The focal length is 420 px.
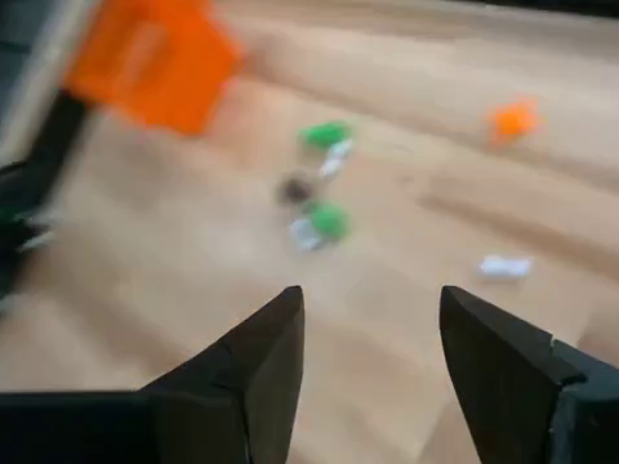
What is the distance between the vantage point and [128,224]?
1.354 feet

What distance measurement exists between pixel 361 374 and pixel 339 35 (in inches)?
9.98

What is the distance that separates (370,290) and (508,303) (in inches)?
3.29

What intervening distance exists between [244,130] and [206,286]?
134mm

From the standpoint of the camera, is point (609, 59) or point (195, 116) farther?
point (195, 116)

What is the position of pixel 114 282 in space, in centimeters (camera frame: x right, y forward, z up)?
(-18.3, 40.5, -4.8)

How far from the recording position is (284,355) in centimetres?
7.9

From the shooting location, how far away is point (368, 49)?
1.017 ft

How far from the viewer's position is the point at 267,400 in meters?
0.069

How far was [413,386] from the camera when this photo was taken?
0.242m

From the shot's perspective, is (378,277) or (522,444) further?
(378,277)

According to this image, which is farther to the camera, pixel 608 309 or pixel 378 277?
pixel 378 277

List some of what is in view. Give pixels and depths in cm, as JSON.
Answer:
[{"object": "trinkets", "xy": [330, 222], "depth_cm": 29.4}]

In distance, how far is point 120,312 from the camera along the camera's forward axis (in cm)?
39.2

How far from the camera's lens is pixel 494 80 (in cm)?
25.5

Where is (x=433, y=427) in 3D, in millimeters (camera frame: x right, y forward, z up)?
(71, 231, -111)

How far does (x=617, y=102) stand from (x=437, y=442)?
0.213 meters

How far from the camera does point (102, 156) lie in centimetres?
46.1
